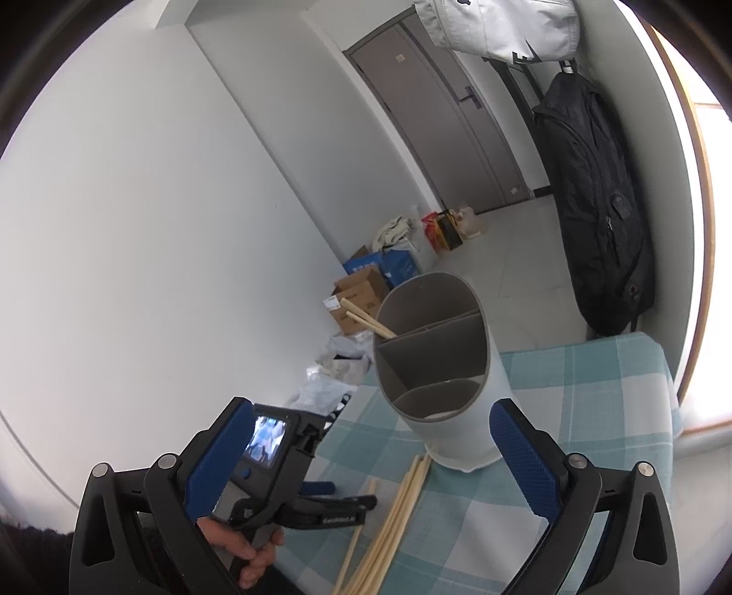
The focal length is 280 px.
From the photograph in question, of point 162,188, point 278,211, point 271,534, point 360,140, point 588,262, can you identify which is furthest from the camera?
point 360,140

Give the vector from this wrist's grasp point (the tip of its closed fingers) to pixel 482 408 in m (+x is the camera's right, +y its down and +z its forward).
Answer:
(0.085, 0.034, 0.073)

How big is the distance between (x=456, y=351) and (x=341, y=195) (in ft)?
5.152

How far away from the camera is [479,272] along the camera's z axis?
145.4cm

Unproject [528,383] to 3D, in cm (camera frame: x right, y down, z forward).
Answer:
(18.4, 7.7, 29.5)

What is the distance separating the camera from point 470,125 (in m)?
1.811

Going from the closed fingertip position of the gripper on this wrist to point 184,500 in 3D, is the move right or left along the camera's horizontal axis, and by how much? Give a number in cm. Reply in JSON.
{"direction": "left", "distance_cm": 5.2}

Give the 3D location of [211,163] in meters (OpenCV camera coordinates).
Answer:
(-0.720, -0.687, 0.963)

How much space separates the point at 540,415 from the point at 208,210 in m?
1.242

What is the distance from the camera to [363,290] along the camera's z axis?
120.7 centimetres

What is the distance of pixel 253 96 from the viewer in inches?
44.75

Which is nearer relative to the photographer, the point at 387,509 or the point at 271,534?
the point at 271,534

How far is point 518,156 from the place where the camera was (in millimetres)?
1789

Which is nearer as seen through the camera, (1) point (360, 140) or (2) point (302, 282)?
(2) point (302, 282)

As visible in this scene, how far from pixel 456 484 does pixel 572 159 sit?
0.423m

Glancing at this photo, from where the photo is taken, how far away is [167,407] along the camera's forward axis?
0.770 m

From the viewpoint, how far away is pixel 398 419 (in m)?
0.365

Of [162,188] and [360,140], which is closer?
[162,188]

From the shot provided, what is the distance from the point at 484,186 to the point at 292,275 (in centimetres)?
185.7

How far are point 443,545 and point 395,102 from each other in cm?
273.0

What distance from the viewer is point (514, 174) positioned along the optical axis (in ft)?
6.279

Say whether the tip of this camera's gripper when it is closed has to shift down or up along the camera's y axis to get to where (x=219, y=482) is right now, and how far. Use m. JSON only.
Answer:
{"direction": "down", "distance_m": 0.017}

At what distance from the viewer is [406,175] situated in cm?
221.1

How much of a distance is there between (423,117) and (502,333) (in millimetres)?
2010

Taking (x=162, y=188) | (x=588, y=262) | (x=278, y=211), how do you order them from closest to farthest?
(x=588, y=262) < (x=162, y=188) < (x=278, y=211)

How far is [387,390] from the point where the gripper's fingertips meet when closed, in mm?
125

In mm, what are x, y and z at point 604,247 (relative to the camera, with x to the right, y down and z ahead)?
(344, -105, 306)
